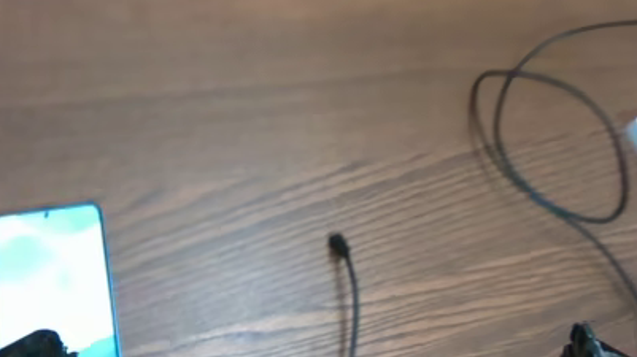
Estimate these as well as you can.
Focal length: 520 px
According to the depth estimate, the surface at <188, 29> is 49 centimetres from the camera.
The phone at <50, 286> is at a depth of 36 centimetres.
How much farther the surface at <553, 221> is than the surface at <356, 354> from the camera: 12 centimetres.
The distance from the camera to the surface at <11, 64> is 43 centimetres.
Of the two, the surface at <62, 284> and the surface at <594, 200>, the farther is the surface at <594, 200>.
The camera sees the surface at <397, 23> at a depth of 58 centimetres.
